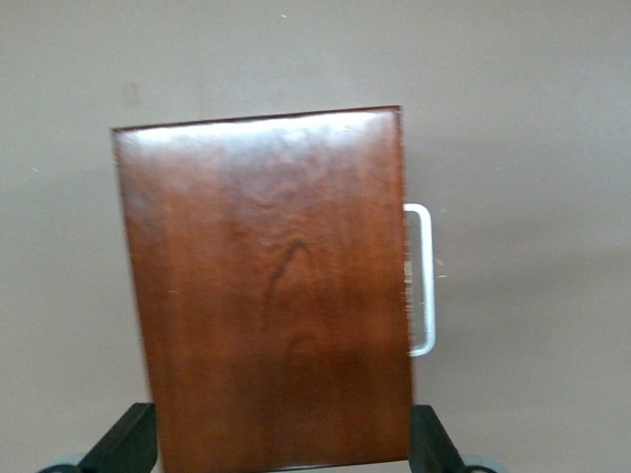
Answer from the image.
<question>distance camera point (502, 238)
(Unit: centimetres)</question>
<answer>The depth is 61.1 cm.</answer>
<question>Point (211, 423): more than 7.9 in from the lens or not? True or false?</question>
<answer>True</answer>
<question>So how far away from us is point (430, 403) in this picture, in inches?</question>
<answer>Approximately 24.9 in.</answer>
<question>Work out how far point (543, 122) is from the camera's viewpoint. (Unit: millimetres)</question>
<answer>Close to 596 mm.</answer>
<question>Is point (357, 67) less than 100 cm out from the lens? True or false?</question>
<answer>True</answer>
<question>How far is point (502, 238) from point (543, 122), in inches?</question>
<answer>The distance is about 6.5 in.</answer>
